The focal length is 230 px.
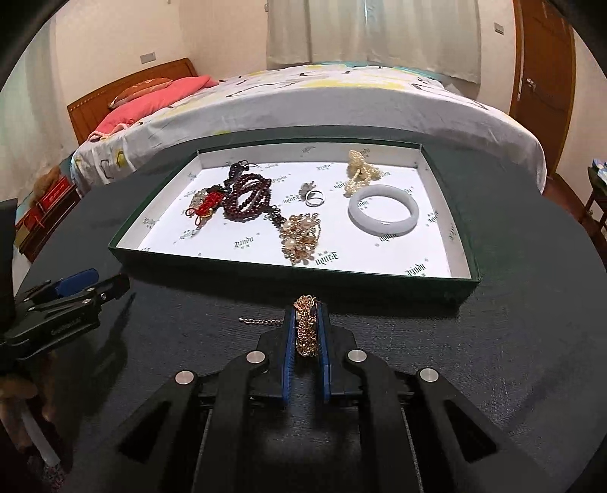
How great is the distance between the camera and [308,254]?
18.6 cm

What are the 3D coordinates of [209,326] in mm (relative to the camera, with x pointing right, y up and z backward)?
(-72, -53, -156)

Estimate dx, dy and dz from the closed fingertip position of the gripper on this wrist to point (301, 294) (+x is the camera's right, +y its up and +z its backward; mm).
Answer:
(-5, 9, -32)

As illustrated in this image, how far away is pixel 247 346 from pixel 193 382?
87 mm

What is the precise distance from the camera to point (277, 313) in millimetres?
160

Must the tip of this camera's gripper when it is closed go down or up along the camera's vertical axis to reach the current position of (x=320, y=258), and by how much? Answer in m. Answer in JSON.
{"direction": "up", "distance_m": 0.033}

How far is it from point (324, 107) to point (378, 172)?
0.294m

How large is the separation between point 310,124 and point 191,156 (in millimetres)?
284

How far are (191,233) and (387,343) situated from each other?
8.41 inches

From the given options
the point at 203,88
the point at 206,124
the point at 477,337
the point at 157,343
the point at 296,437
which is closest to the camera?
the point at 296,437

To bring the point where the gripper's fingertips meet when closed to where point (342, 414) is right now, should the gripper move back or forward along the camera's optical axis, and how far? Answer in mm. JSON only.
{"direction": "back", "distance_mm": 19}

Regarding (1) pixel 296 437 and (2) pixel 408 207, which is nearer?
(1) pixel 296 437

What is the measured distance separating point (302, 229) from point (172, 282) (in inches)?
5.00

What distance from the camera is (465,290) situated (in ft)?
0.411

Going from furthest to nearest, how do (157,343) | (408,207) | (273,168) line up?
1. (273,168)
2. (408,207)
3. (157,343)

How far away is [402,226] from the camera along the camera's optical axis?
0.629 feet

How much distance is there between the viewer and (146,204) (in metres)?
0.234

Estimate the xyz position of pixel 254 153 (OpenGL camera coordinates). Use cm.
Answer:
(-7.4, 14.4, -30.5)

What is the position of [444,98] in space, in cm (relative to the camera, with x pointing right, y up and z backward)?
(30.0, 33.9, -35.4)

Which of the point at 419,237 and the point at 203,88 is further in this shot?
the point at 203,88

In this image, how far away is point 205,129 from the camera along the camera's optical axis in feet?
1.751

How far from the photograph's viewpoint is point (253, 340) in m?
0.147

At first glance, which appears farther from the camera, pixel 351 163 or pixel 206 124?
pixel 206 124

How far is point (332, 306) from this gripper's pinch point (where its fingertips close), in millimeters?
34

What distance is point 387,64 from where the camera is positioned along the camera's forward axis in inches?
47.31

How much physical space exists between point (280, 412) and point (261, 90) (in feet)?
2.342

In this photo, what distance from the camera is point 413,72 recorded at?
117.2 cm
